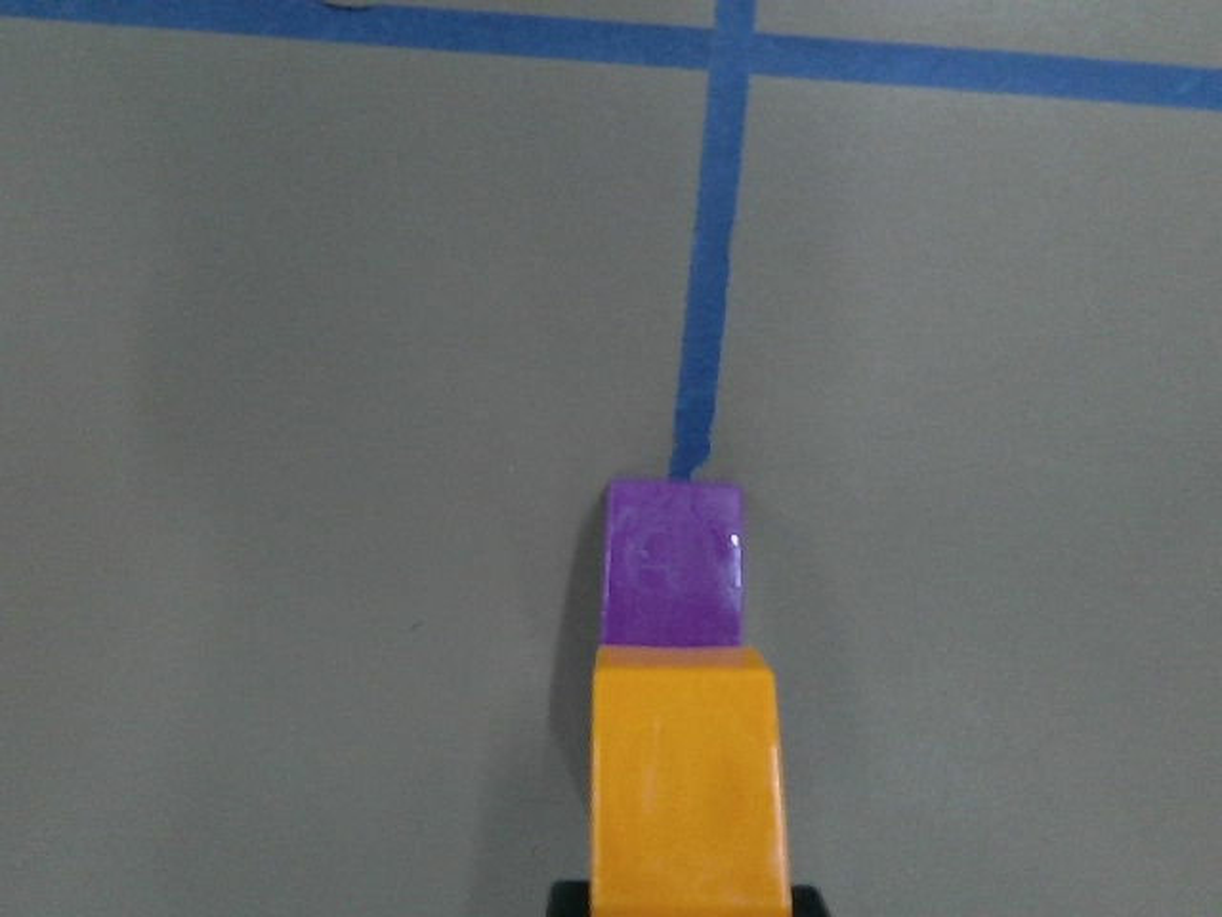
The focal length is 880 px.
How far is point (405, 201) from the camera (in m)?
0.221
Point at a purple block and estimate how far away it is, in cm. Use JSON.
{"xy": [673, 583], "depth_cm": 19.1}
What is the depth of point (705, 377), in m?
0.220
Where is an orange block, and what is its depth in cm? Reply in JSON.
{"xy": [684, 788], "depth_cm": 14.6}
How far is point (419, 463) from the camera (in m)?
0.224
